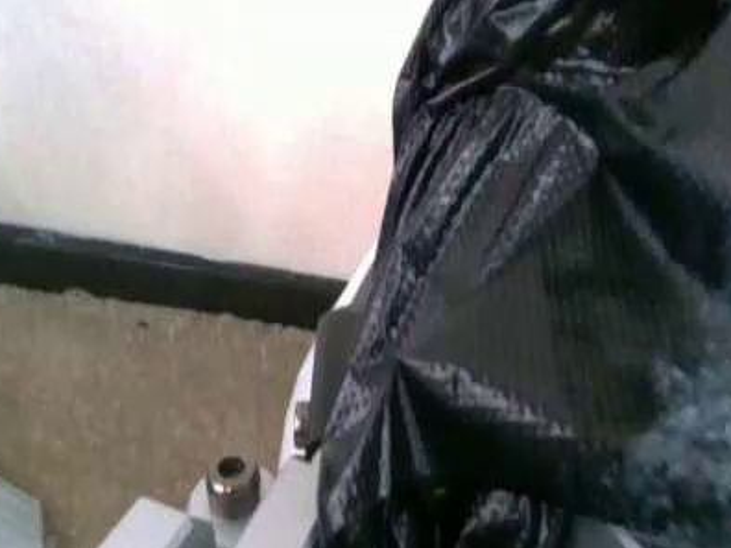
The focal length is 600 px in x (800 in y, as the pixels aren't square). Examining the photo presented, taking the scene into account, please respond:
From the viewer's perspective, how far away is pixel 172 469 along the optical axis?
17.78 inches

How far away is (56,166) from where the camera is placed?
413 millimetres

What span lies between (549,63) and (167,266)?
0.430m

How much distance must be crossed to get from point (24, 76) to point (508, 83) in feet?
1.212

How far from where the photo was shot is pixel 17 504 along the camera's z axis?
1.237 feet

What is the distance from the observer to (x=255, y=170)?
428 millimetres

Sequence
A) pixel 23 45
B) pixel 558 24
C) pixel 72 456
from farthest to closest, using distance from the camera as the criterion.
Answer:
pixel 72 456, pixel 23 45, pixel 558 24

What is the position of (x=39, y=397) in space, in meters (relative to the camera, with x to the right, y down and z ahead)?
(-0.248, 0.071, 0.445)

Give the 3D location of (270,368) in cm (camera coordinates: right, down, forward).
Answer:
(-8.2, 6.1, 51.3)

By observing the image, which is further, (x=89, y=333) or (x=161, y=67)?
(x=89, y=333)

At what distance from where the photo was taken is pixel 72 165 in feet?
1.355

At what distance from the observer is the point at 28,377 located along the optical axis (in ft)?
1.472

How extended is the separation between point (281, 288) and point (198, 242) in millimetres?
76

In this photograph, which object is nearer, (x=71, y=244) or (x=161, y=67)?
(x=161, y=67)

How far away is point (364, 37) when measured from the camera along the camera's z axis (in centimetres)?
36.8

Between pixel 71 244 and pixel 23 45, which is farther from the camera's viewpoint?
pixel 71 244

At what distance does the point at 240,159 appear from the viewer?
0.421 meters

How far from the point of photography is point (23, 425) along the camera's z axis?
0.432 m

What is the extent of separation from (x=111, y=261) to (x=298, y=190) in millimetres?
159

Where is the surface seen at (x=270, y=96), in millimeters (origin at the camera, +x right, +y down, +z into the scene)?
(-62, -86, 390)

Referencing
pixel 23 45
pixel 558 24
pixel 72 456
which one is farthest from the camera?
pixel 72 456

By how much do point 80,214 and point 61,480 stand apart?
5.81 inches

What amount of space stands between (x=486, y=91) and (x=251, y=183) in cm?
36.0
